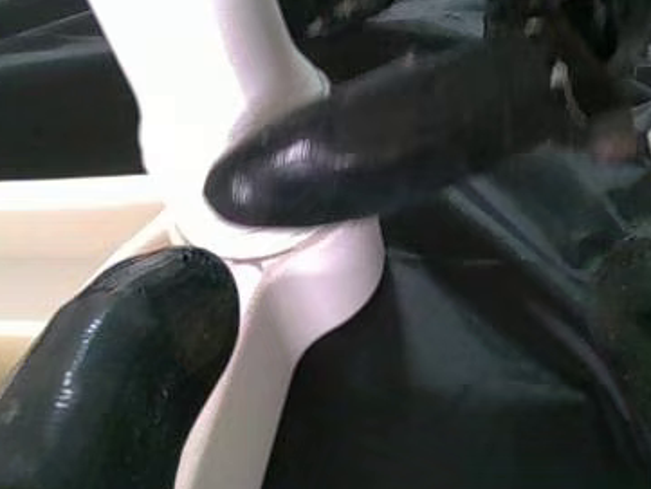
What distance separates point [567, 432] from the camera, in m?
0.186 m
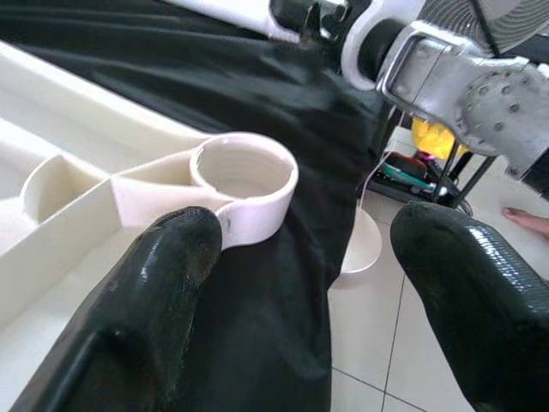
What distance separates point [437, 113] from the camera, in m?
0.232 m
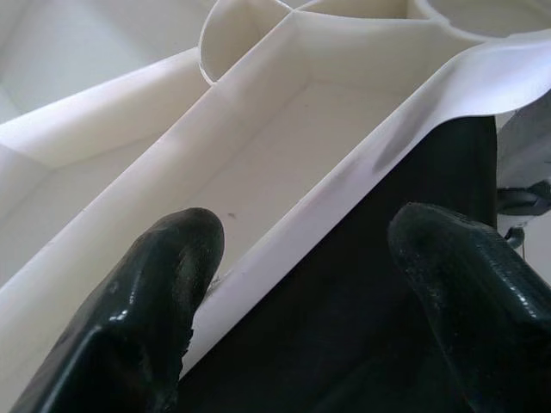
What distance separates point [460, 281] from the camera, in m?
0.068 m
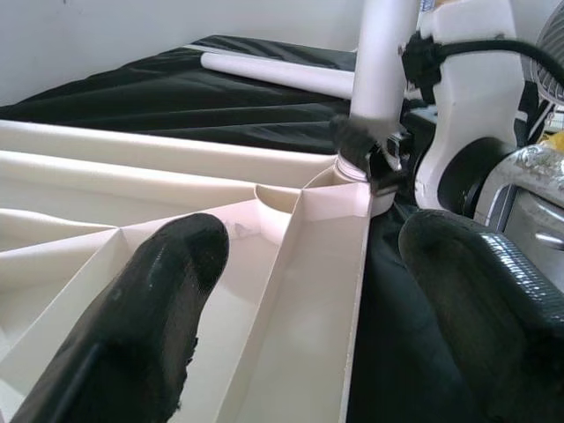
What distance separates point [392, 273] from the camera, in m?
0.248 m
